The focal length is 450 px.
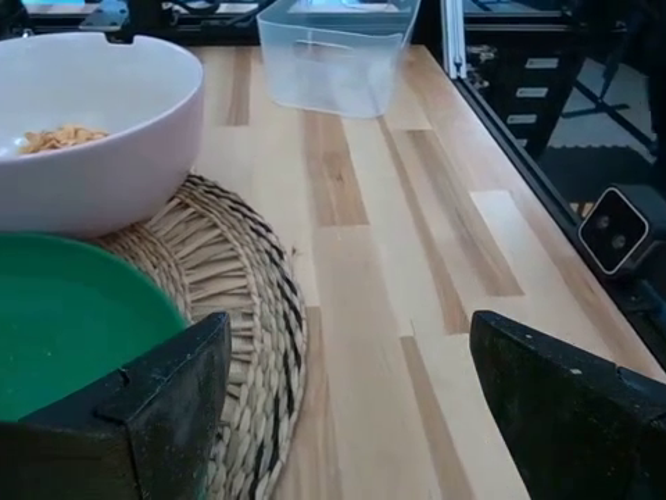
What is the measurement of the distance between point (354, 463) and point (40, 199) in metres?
0.20

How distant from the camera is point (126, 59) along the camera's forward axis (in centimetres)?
33.1

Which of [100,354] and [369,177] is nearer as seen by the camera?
[100,354]

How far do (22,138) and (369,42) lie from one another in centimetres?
29.1

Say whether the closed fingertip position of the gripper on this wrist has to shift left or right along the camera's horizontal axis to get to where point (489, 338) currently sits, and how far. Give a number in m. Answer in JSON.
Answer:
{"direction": "right", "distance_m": 0.029}

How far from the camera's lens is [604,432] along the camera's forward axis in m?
0.07

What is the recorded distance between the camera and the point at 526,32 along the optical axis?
24.28 inches

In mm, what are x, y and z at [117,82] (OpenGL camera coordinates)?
(-166, 129, -337)

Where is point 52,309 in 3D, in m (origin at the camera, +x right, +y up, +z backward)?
(-0.151, -0.032, -0.232)

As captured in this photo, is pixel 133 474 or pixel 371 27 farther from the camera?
pixel 371 27

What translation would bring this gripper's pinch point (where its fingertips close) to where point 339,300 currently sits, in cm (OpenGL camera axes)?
(-0.1, -1.1, -16.7)

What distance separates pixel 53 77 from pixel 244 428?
0.30 m

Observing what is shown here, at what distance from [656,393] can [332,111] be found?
1.382 feet

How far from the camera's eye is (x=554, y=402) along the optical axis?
0.252 feet

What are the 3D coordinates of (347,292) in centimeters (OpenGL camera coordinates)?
(0.9, -2.7, -28.2)

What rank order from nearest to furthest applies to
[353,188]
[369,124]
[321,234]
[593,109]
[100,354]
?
[100,354] < [321,234] < [353,188] < [369,124] < [593,109]

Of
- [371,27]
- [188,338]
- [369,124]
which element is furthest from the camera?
[371,27]

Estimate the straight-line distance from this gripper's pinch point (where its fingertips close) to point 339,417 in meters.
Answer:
0.13

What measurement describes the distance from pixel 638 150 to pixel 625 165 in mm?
195

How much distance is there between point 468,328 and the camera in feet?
0.88

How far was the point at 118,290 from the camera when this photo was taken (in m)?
0.23

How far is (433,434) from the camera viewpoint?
0.22 m

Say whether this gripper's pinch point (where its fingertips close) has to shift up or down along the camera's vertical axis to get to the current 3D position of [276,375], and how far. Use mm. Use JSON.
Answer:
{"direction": "down", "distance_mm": 45}

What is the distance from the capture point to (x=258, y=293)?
27.0cm

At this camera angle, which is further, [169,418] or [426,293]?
[426,293]

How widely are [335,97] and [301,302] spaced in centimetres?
25.3

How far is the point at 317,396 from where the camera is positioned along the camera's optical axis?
0.751ft
